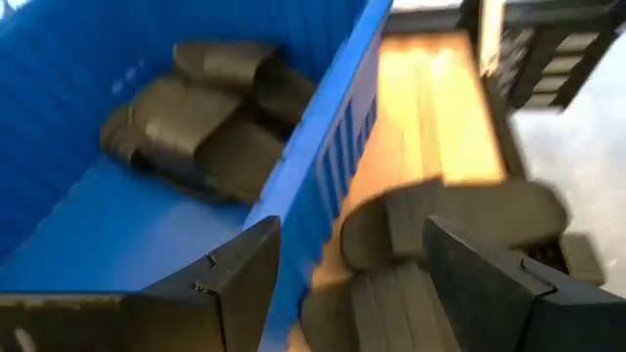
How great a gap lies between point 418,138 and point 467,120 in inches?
3.40

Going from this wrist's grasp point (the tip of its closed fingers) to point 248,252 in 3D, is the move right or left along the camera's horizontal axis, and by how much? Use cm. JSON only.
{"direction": "left", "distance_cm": 2.6}

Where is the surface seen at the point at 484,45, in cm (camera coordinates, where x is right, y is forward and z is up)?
(28.3, 52.6, 22.4)

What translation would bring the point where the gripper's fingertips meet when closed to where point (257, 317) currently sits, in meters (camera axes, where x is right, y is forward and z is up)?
(-0.026, -0.024, -0.018)

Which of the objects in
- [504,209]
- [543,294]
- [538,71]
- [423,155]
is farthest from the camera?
[538,71]

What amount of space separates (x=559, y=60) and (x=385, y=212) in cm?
56.2

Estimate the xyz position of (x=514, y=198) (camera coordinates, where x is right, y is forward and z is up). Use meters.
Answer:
(0.208, 0.330, -0.020)

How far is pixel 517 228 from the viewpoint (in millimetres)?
310

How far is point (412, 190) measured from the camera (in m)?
0.341

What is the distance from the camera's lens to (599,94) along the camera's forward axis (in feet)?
5.151

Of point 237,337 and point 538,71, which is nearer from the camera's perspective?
point 237,337

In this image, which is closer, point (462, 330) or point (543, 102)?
point (462, 330)

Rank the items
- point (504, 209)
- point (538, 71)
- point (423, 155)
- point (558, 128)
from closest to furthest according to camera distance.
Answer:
point (504, 209) → point (423, 155) → point (538, 71) → point (558, 128)

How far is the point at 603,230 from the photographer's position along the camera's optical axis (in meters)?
1.179

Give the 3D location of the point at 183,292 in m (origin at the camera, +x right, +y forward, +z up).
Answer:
(-0.024, 0.057, -0.021)

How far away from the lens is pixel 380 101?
1.709ft

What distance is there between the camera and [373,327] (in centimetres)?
26.8

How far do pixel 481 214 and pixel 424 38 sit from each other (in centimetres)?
42.4

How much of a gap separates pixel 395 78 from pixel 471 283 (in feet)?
1.727

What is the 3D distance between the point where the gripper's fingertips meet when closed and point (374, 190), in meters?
0.319

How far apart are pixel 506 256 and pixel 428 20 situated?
2.106ft

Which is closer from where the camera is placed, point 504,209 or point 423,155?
point 504,209

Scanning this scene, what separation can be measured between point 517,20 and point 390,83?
25.9cm

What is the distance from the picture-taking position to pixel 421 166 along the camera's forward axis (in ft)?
1.443

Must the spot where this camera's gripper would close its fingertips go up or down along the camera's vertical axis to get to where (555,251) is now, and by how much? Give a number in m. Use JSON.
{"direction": "down", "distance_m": 0.049}

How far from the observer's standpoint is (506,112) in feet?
1.583

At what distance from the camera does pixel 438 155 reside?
450mm
